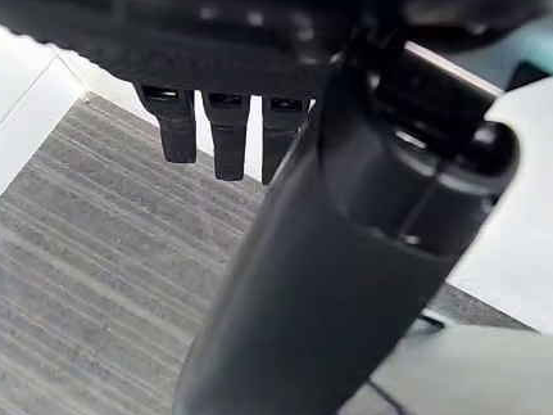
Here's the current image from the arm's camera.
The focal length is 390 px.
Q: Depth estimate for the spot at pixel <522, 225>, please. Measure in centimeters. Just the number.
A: 30.7
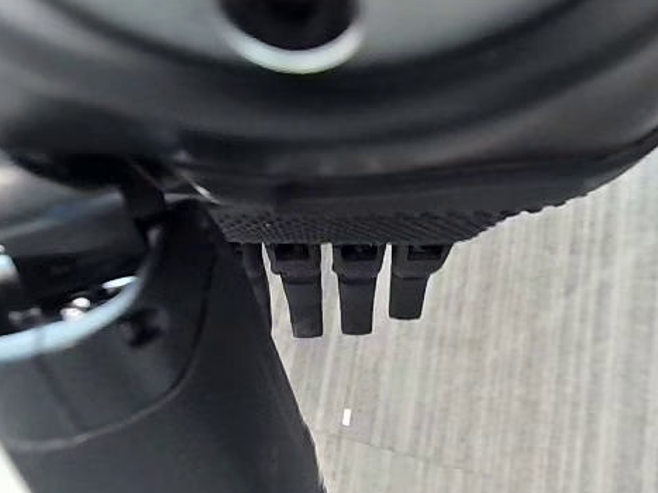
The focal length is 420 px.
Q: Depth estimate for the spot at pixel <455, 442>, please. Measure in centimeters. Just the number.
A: 62.1
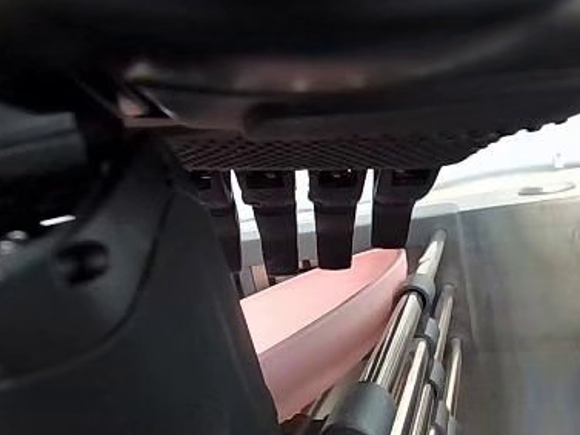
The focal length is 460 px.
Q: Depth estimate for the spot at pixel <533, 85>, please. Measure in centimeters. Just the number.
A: 6.3
